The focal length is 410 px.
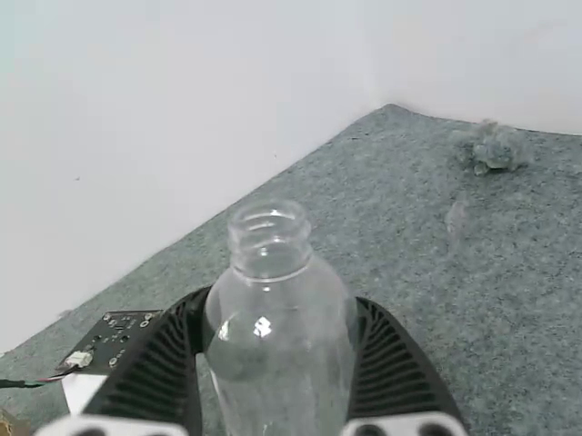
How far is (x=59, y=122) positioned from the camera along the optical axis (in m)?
0.431

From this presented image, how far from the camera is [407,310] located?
329 millimetres

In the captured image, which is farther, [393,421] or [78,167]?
[78,167]

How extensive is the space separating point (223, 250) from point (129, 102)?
0.198 meters

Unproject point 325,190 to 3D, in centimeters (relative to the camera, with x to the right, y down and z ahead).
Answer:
(3.2, -3.6, 51.6)

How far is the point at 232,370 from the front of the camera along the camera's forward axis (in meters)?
0.110

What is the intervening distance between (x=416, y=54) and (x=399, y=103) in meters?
0.089

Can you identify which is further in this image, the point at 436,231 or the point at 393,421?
the point at 436,231

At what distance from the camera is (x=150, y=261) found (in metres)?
0.523

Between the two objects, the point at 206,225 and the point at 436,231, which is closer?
the point at 436,231

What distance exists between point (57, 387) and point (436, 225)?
397 millimetres

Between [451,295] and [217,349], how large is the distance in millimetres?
260

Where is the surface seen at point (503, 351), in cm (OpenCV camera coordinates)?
(13.7, 9.0, 27.7)

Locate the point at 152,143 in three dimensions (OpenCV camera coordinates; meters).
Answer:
(-0.176, -0.089, 0.490)

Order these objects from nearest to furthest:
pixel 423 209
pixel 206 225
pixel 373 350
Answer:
1. pixel 373 350
2. pixel 423 209
3. pixel 206 225

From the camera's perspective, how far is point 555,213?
35.8 cm

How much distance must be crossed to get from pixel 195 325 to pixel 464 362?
229 millimetres

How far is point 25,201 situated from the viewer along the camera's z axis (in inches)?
17.08

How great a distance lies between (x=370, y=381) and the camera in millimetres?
90

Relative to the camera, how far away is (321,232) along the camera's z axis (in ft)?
1.475

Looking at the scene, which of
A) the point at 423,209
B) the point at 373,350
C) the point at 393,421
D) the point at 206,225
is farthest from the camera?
the point at 206,225

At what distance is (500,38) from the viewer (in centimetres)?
46.0

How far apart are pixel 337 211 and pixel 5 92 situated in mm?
356
